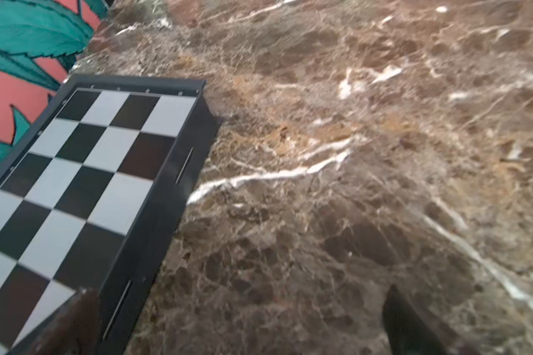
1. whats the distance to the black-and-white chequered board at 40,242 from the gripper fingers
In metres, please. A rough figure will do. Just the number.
0.12
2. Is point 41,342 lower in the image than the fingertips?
yes
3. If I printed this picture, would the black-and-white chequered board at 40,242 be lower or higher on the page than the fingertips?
higher
